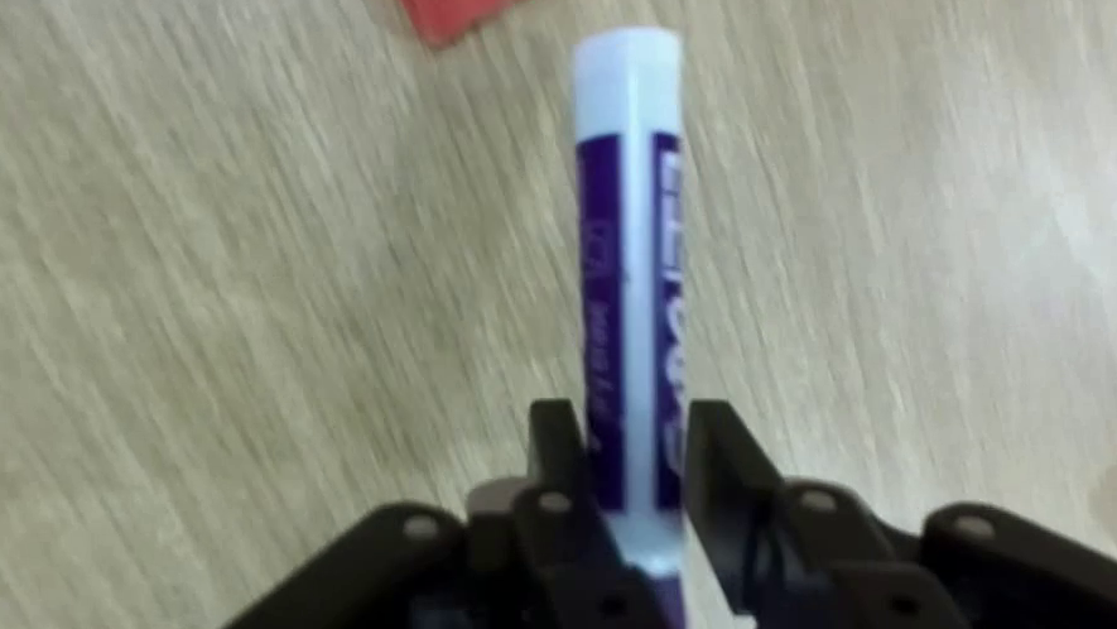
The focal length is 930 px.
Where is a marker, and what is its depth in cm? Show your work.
Position in the image: (632, 282)
Endpoints: (584, 336), (684, 333)
Size in the image = √((684 - 584)² + (336 - 333)²) = 100 px
True size ≈ 1.6 cm
Distance = focal length × true size / size in the image = 930 × 1.6 / 100 = 14.9 cm
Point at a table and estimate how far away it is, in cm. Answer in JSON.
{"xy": [90, 282], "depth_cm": 16.7}
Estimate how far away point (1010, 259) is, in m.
0.197
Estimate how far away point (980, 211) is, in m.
0.193
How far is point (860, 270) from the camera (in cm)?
19.2
